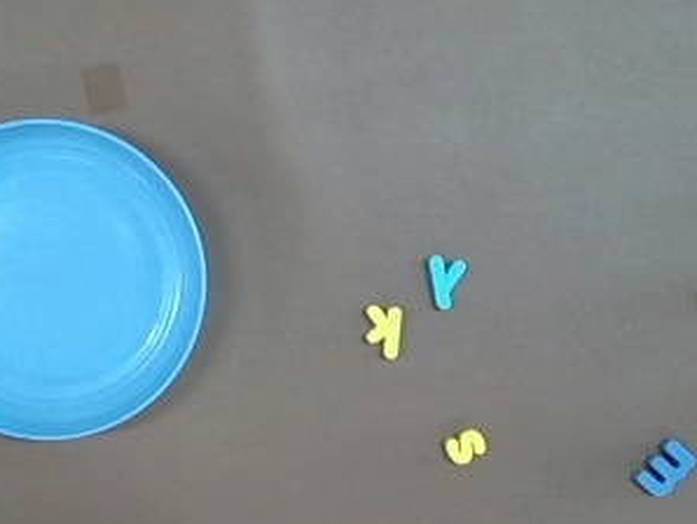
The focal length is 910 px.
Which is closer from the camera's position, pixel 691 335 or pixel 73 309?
pixel 73 309

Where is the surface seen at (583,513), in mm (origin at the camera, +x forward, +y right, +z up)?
(618, 155, -168)

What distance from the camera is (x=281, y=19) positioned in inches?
22.74

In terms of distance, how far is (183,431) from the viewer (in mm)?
576

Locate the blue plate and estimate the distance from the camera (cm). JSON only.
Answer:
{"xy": [45, 281], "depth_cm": 55.5}

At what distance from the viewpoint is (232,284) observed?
0.58m

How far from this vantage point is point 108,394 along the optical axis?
558 millimetres

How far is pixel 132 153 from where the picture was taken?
54.4 centimetres

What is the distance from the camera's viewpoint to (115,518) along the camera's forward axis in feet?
1.87

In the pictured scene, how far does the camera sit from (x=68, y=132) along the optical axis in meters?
0.54

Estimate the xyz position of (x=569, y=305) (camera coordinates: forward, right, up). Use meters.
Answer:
(0.611, 0.140, -0.029)

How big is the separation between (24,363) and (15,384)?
0.58 inches

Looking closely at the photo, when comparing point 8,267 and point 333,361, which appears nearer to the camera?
point 8,267

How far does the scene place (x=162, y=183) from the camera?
1.799 ft

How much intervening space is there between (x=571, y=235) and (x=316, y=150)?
6.80 inches

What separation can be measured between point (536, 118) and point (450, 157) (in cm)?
6.0

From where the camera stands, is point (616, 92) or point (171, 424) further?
point (616, 92)

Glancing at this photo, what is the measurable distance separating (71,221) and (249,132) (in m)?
0.12
